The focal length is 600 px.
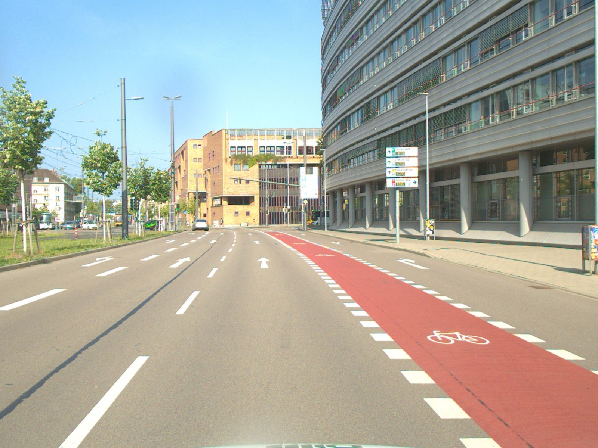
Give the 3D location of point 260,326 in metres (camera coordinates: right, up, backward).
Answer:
(-0.54, -1.38, -8.50)

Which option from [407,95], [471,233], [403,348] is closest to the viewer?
[403,348]

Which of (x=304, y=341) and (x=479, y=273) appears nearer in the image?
(x=304, y=341)

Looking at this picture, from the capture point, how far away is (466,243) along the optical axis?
1177 inches

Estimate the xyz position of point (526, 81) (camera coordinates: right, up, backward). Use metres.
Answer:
(10.59, 6.30, -28.33)

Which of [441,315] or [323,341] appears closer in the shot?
[323,341]

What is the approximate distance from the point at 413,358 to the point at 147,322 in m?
4.04

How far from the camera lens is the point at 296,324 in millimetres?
8676

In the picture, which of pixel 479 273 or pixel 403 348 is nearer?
pixel 403 348

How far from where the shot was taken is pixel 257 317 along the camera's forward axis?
9.22 m

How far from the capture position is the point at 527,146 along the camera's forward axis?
91.6 ft

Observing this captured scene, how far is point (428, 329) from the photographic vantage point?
845 cm

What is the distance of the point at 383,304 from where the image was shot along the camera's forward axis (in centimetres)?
1087

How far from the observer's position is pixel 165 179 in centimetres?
5607

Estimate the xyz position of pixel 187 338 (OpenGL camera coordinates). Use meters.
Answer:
(-1.40, -1.37, -7.57)

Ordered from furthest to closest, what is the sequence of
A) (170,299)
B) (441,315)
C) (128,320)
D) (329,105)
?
(329,105) > (170,299) > (441,315) > (128,320)

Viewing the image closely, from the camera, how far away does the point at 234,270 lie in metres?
17.2

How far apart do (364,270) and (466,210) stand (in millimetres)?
19204

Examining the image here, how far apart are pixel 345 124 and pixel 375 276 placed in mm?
43990

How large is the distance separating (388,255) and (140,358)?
18.3 meters

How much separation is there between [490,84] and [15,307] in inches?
1064

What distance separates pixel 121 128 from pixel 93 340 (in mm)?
31428

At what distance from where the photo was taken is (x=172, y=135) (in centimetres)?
6614
